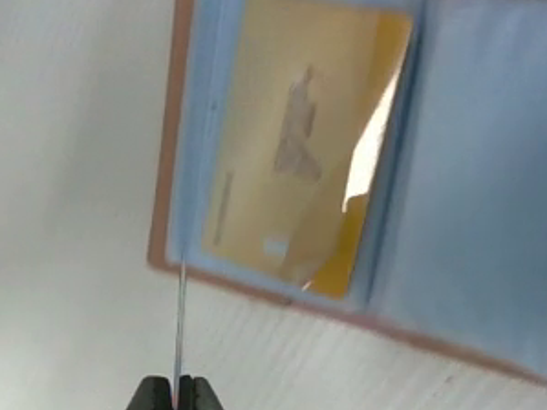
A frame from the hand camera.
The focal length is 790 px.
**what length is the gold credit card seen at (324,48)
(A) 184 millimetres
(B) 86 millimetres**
(B) 86 millimetres

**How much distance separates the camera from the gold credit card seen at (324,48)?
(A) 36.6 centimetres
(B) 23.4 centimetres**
(B) 23.4 centimetres

